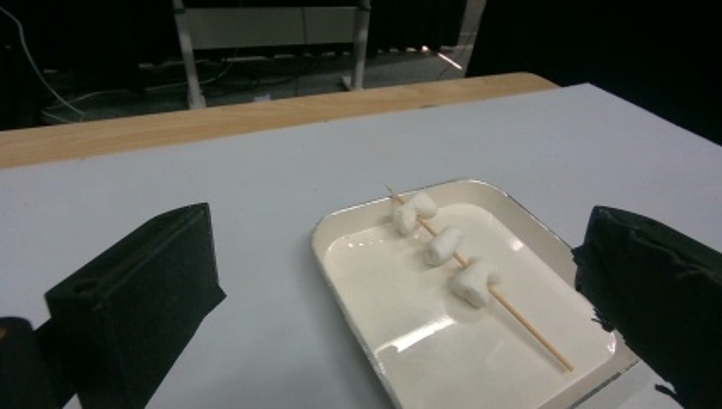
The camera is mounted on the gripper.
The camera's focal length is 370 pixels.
> depth of the thin wooden skewer located at 530,329
Use millimeters.
198
> distance from camera to the spot at pixel 658,382? Use millimeters.
190
> Would you say the spot at pixel 63,273 is behind the spot at pixel 82,375, depth-wise, from the camera's view?
yes
> From the camera, how far is the spot at pixel 295,121? Use millimeters.
390
> Measured from the camera, is the spot at pixel 675,341 farther than the spot at pixel 43,266?
no
> I'd like the distance from the camera to the spot at pixel 257,104. Use millimeters.
412
